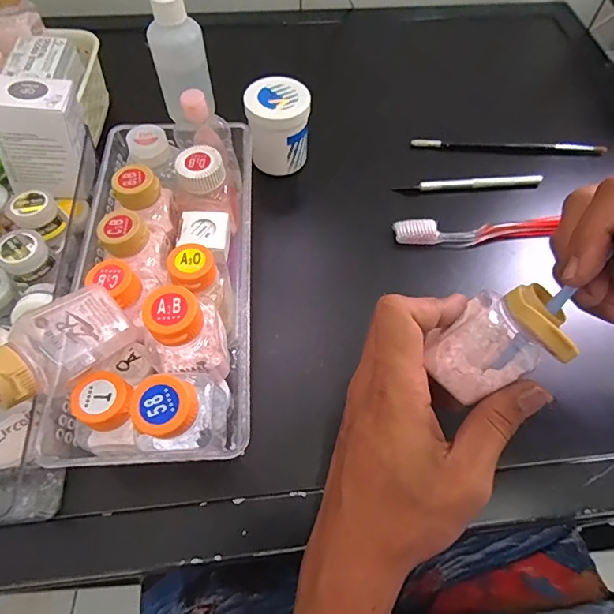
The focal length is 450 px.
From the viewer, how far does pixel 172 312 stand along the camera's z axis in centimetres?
23.9

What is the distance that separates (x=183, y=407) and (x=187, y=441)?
6.6 centimetres

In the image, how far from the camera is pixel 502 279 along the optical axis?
65.3cm

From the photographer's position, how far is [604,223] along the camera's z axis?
207 millimetres

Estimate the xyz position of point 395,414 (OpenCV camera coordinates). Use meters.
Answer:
(0.044, 0.053, 0.222)

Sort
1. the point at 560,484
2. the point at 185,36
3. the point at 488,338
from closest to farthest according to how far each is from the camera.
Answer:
the point at 488,338 → the point at 185,36 → the point at 560,484

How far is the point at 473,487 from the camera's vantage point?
22.0 cm

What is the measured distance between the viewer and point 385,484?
220 mm

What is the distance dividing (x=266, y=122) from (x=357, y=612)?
1.122ft

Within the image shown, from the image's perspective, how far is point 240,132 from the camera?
37.1 centimetres

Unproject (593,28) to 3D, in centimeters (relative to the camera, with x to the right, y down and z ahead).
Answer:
(35.9, -35.0, 56.8)

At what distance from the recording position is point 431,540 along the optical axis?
219mm

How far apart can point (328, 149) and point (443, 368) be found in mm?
461

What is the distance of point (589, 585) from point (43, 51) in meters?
0.648

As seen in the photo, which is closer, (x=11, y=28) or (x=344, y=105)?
(x=11, y=28)

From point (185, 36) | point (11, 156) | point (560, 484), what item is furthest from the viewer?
point (560, 484)

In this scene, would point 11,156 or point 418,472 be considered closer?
point 418,472

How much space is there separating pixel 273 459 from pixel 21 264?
408mm

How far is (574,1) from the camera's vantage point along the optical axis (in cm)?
60.1

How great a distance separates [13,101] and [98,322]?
7.10 inches

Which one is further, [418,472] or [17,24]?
[17,24]

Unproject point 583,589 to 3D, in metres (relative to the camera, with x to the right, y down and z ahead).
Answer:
(0.235, 0.240, 0.384)

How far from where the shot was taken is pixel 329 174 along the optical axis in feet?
2.117
